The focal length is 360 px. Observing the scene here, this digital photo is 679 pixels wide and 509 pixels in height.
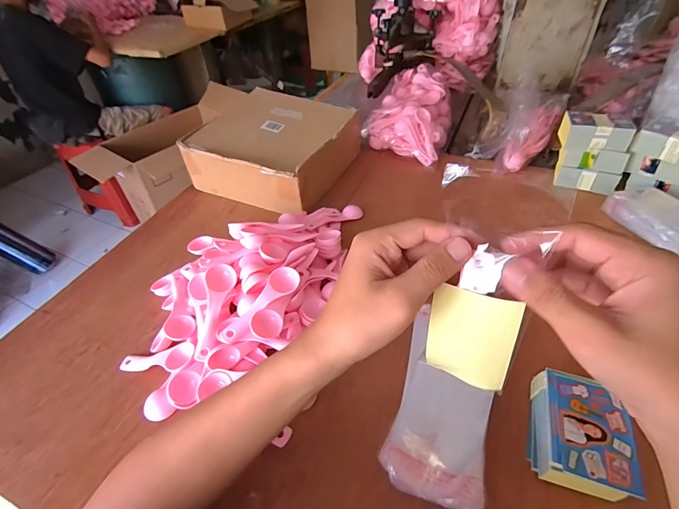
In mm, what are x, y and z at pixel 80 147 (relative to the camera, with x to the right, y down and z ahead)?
(-1496, -617, 2059)

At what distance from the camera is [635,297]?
0.600 feet

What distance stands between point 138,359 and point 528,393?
452mm

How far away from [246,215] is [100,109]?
198.2 centimetres

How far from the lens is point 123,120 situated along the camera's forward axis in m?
2.207

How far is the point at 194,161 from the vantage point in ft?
2.186

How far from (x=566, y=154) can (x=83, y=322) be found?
2.667ft

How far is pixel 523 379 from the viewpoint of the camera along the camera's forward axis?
39.0cm

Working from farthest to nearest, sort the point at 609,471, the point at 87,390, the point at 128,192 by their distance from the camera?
the point at 128,192 → the point at 87,390 → the point at 609,471

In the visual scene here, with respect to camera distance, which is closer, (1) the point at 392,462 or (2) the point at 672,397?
(2) the point at 672,397

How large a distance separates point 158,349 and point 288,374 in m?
0.277

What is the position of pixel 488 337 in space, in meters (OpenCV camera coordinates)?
(0.105, 0.059, 0.251)

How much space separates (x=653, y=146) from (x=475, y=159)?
280 mm

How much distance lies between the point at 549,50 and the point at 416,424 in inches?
35.43

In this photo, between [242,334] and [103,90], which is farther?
[103,90]

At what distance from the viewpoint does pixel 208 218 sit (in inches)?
25.83

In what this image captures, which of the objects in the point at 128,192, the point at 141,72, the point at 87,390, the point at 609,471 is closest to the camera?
the point at 609,471

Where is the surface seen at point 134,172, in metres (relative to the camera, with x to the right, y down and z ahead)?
(-1.074, -0.429, 1.864)

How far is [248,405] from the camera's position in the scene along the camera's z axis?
253mm

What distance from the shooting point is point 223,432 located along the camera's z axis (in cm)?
25.9

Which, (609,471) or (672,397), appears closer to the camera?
(672,397)

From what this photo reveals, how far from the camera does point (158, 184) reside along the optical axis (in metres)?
1.937

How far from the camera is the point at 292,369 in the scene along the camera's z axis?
23.7 cm
